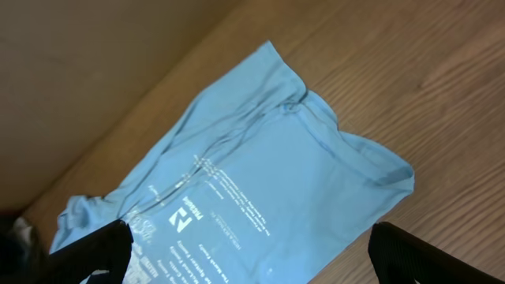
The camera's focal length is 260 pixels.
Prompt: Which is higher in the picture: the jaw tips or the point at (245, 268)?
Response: the jaw tips

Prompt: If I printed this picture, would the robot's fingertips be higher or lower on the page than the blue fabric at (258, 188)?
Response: lower

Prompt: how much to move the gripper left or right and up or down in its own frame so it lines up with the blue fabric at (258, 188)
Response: 1.3 centimeters to the right; 21.4 centimeters down

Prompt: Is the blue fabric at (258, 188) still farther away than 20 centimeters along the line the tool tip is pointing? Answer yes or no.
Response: yes

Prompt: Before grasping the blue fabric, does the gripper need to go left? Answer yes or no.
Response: no

